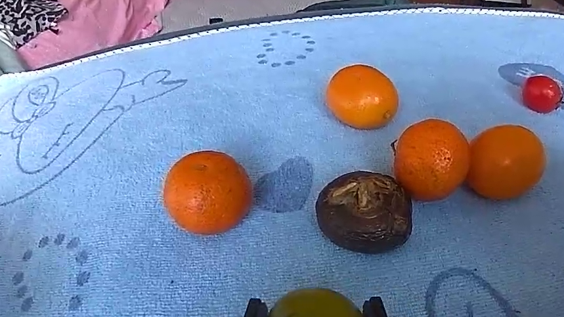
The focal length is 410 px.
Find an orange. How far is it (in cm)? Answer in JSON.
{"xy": [207, 192], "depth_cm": 16.3}
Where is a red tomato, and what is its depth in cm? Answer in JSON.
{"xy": [543, 92], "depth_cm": 22.3}
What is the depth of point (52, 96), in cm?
28.9
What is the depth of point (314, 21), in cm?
36.0
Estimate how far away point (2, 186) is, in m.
0.207
